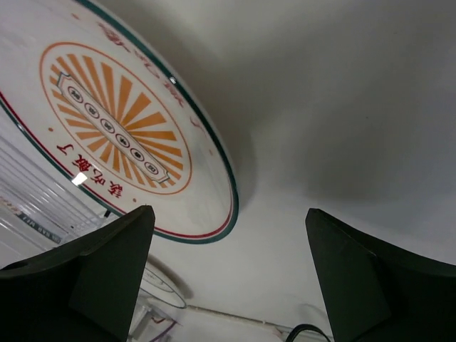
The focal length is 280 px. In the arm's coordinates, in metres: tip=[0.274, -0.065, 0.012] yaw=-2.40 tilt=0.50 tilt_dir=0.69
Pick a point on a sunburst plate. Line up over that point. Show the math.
Sunburst plate: pixel (117, 128)
Going straight down, the gripper lands at: (254, 174)
Error right in the image ≈ -0.103 m
Error up in the image ≈ 0.002 m
Image right, in the arm's axes = (cos(yaw), sin(yaw)) = (cos(-2.40), sin(-2.40)) = (-0.737, -0.675)
Image up, in the arm's axes = (-sin(yaw), cos(yaw)) = (0.675, -0.737)
Move = error right * image right + error up * image up = -0.103 * (-0.737, -0.675) + 0.002 * (0.675, -0.737) = (0.077, 0.068) m
New position = tip + move = (0.274, -0.065) + (0.077, 0.068) = (0.351, 0.003) m
Length of the move = sqrt(0.077^2 + 0.068^2) = 0.103 m
Lined up before moving (within 0.02 m)? 0.103 >= 0.02, so no
